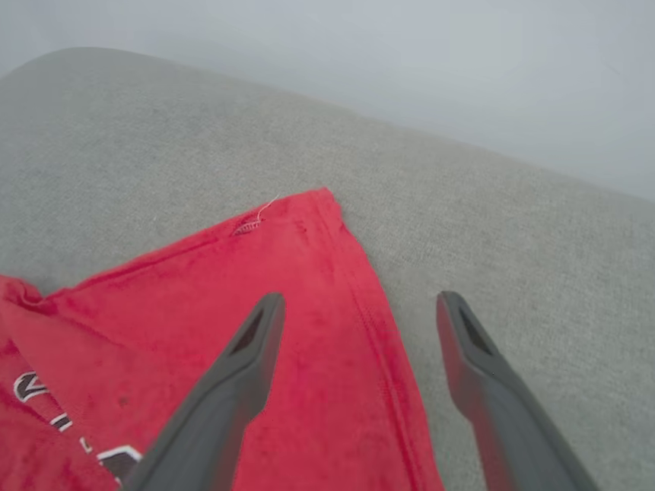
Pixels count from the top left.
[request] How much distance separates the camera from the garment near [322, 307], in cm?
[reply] 25.8
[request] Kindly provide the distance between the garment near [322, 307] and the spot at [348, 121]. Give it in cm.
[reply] 21.0
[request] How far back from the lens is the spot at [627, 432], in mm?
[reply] 201
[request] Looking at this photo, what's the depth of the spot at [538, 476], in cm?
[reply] 6.0
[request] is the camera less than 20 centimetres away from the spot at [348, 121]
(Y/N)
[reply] N
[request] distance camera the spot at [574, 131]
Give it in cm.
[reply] 41.9
